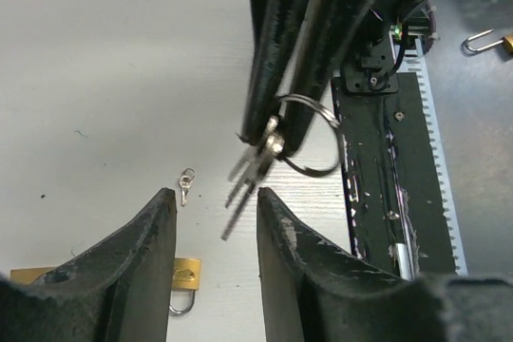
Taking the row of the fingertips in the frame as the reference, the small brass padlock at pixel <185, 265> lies below it.
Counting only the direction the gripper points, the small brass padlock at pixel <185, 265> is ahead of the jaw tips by 10 centimeters.
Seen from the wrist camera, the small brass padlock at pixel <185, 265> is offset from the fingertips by 3 centimeters to the left.
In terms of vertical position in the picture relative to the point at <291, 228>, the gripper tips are further up.
